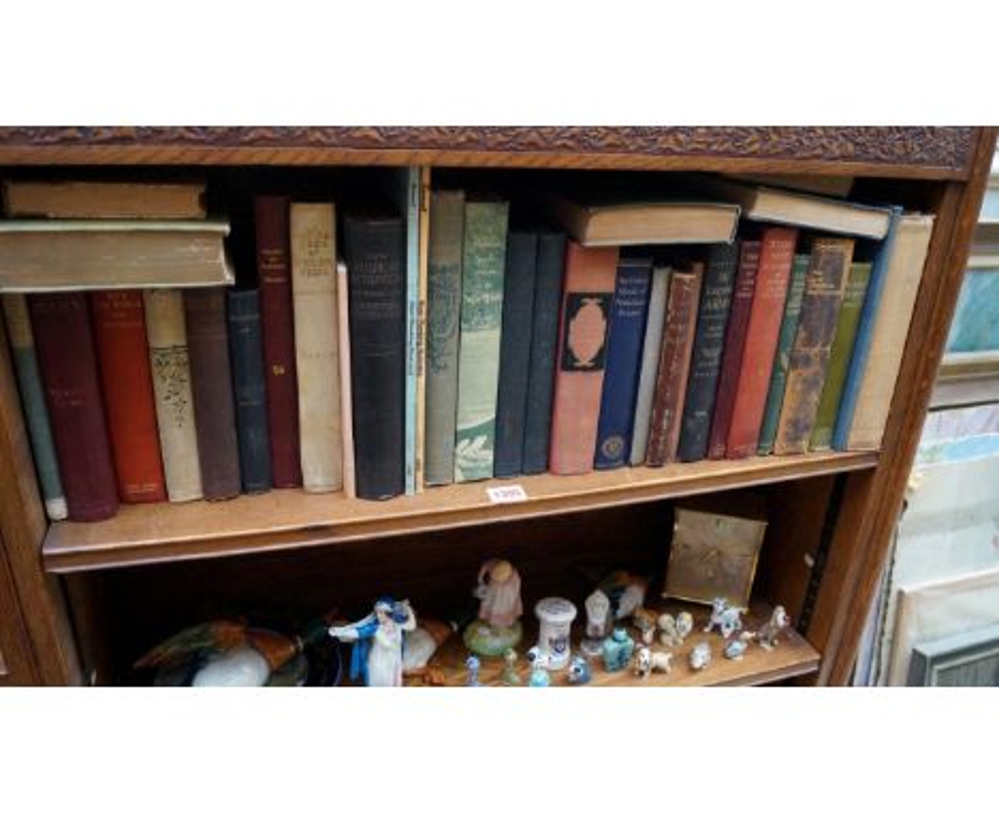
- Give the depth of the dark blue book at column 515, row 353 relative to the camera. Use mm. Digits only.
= 932
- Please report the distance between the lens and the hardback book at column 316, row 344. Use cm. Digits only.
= 88.3
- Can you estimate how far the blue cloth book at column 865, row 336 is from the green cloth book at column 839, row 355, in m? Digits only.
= 0.029
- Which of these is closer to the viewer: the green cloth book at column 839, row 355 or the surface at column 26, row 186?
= surface at column 26, row 186
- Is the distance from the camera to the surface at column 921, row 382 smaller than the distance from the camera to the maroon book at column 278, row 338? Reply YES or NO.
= NO
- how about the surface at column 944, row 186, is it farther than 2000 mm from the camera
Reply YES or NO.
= NO
